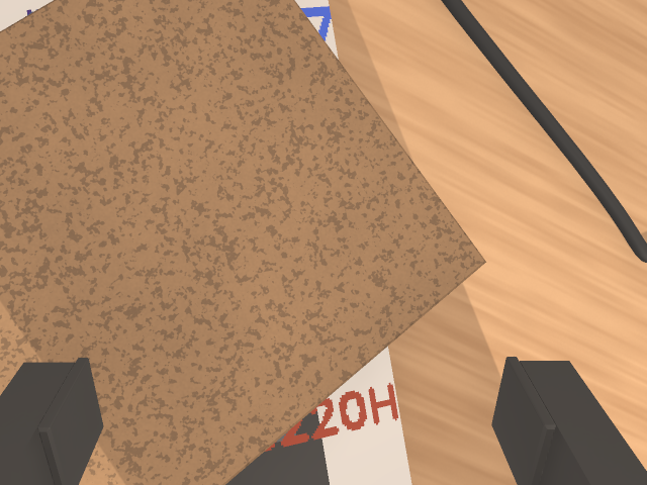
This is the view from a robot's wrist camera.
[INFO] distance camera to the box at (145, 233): 134 mm.
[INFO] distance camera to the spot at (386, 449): 207 mm.
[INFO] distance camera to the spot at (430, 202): 152 mm.
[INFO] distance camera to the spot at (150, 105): 137 mm.
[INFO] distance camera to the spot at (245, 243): 140 mm.
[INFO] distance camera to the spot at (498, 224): 226 mm.
